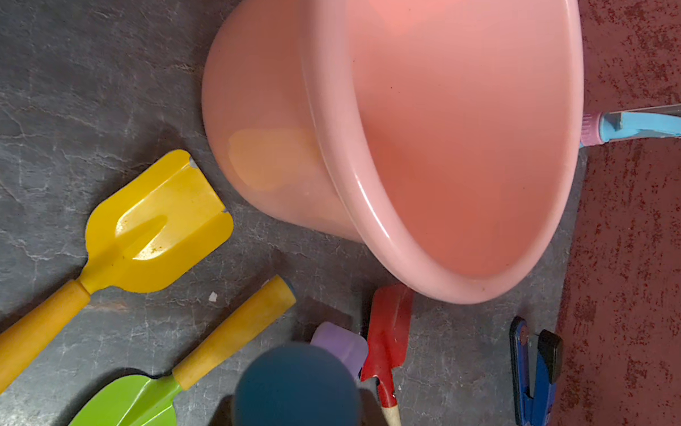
Tell me the distance from the viewpoint to the spot at (152, 223). Reply in plain English.
The distance between the lens and the spot at (152, 223) is 248mm.

Tell me the distance from the viewpoint to the spot at (413, 388). Reply in plain English.
The distance between the lens and the spot at (413, 388) is 468mm.

Tell me the distance from the viewpoint to the spot at (34, 398). Reply in plain English.
The distance between the lens and the spot at (34, 398) is 216mm.

Tell me the distance from the viewpoint to the spot at (520, 249). Reply in plain English.
The distance between the lens and the spot at (520, 249) is 217mm.

Tell me the distance from the viewpoint to the spot at (197, 295). Reply in plain English.
The distance between the lens and the spot at (197, 295) is 282mm.

Tell me the distance from the viewpoint to the spot at (476, 255). Reply in plain English.
The distance between the lens and the spot at (476, 255) is 214mm.

Depth of the spot at (186, 286) from the viewer? Reply in plain English.
In camera coordinates, the spot at (186, 286) has a depth of 277mm.

